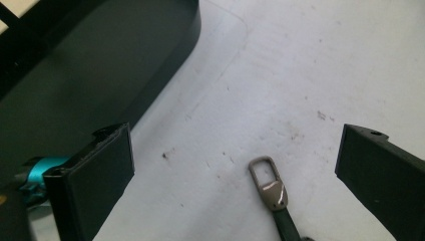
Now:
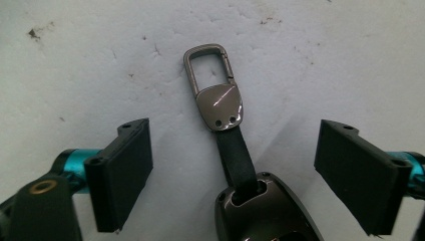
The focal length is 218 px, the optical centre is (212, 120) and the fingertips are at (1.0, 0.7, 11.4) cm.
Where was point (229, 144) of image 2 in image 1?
[281, 219]
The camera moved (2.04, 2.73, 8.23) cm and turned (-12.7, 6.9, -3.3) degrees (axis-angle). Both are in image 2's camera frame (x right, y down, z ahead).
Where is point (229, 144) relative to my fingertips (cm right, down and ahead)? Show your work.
Match in image 1: (281, 219)
Lens distortion: small
With the camera's turn undone = (281, 219) rotated by (12.7, -6.9, 3.3) degrees = (245, 166)
Disparity in y = 166 - 144 = 22 px
Pixels from centre = 166 - 120 = 46 px
Depth = (focal length · move down - pixels from centre · move ahead) / disparity = (218 · 2.73 - 46 · 8.23) / 22 = (595.14 - 378.58) / 22 = 216.56 / 22 = 9.8 cm
Right of the camera = (x - centre x) · depth / focal length = (229 - 212) · 9.8 / 218 = 0.8 cm
Down from the camera = (y - centre y) · depth / focal length = (144 - 120) · 9.8 / 218 = 1.1 cm
Offset = (right, down, depth) - fingertips = (0.8, 1.1, 9.8) - (1.0, 0.7, 11.4) = (-0.2, 0.4, -1.6) cm
If I closed now, would that point be between the fingertips? yes
